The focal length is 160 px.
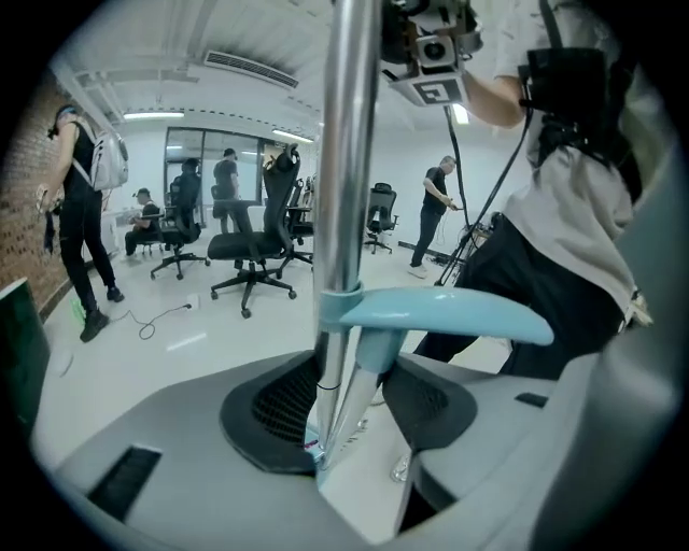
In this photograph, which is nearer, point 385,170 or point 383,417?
point 383,417

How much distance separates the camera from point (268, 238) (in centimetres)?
104.9

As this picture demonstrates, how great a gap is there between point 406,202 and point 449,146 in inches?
62.97

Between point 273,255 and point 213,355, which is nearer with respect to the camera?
point 213,355

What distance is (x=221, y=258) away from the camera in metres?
0.814

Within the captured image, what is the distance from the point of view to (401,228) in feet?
12.140

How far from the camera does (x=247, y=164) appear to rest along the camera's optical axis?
3761 millimetres

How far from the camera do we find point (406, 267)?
2.402 m

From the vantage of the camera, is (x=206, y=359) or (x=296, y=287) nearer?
(x=206, y=359)

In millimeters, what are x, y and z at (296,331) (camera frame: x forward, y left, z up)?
(921, 304, -358)

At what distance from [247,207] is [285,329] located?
0.747 m

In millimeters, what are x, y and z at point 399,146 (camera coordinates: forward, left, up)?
(3233, -1272, 3037)

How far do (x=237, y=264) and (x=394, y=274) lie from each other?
1.745 meters

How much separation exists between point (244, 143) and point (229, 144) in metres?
0.455

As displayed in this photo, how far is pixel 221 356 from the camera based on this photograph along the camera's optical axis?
0.644m

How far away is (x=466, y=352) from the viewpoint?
2.885ft

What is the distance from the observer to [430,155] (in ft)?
9.531

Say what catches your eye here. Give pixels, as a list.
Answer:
- pale blue plastic clip (432, 318)
